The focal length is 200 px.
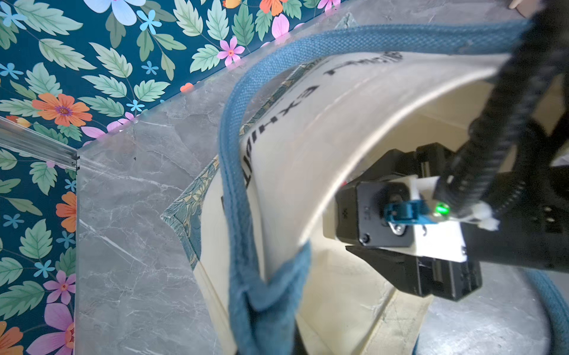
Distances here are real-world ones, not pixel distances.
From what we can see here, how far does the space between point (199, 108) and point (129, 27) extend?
0.544 ft

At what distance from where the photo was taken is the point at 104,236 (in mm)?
395

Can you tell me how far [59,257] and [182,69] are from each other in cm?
45.7

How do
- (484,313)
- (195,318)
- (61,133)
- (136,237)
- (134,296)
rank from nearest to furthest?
(484,313)
(195,318)
(134,296)
(136,237)
(61,133)

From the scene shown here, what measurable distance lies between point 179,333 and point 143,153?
1.115 feet

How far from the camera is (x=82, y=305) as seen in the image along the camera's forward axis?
361 mm

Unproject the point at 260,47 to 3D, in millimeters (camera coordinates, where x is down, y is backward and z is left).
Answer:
(-287, -461, 33)

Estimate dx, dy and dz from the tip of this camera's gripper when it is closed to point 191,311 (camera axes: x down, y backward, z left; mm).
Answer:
(144, -216, 130)

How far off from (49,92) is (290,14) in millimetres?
505

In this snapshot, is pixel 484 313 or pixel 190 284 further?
pixel 190 284

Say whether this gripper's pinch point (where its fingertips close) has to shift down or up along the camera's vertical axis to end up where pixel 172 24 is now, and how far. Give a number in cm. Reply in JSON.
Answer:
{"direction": "up", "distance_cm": 32.1}

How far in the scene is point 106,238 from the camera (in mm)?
392

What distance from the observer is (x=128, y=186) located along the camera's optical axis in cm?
42.0

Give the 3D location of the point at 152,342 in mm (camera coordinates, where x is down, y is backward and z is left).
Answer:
(240, -310, 191)

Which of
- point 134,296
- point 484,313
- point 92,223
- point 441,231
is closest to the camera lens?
point 441,231

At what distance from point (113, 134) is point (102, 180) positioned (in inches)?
4.47

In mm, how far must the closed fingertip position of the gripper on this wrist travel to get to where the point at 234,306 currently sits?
29

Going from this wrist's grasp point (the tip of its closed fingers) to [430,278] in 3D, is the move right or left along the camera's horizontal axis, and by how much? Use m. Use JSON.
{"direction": "right", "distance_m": 0.101}

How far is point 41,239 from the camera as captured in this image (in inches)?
15.92

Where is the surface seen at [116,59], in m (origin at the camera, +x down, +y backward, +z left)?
(-0.217, -0.383, 0.305)

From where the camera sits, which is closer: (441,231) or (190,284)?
(441,231)

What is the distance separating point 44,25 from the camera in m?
0.313

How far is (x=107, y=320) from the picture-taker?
340mm

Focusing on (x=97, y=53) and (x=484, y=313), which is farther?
(x=97, y=53)

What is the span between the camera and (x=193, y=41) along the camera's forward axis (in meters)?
0.406

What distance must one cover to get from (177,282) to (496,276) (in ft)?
1.455

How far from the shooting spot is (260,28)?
43.2 centimetres
